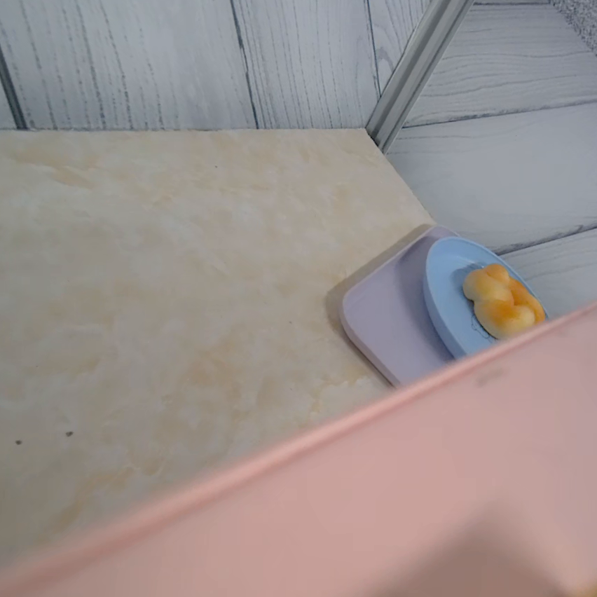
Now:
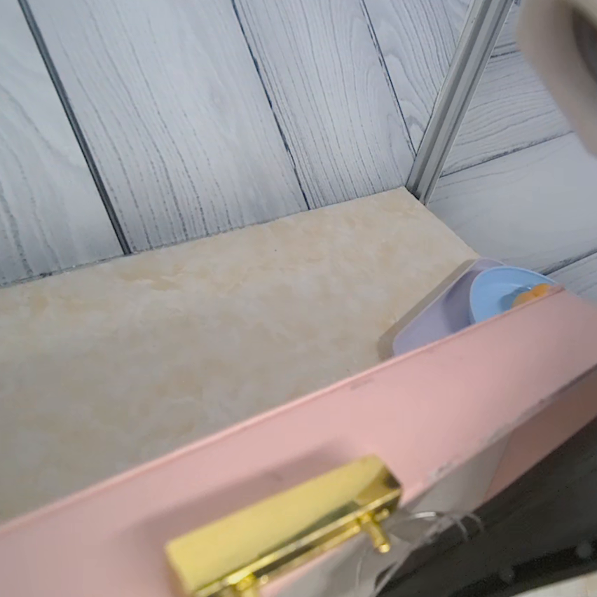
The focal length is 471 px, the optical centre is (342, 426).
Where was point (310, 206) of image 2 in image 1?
[259, 124]
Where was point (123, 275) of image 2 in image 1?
[14, 154]
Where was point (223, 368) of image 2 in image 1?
[141, 296]
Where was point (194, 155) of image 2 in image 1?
[124, 19]
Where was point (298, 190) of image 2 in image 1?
[247, 102]
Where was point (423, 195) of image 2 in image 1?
[383, 144]
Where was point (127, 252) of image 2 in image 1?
[21, 126]
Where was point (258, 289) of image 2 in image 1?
[192, 209]
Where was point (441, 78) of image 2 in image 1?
[420, 12]
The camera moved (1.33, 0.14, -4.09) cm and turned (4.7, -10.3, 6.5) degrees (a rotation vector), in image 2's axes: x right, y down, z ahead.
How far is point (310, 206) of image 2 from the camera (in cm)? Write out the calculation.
In image 1: (259, 124)
Lens distortion: small, but non-square pixels can throw off triangulation
Depth by eye ≈ 54.6 cm
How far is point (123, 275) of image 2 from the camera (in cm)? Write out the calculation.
In image 1: (14, 154)
Lens distortion: small, but non-square pixels can throw off triangulation
Depth by eye ≈ 40.2 cm
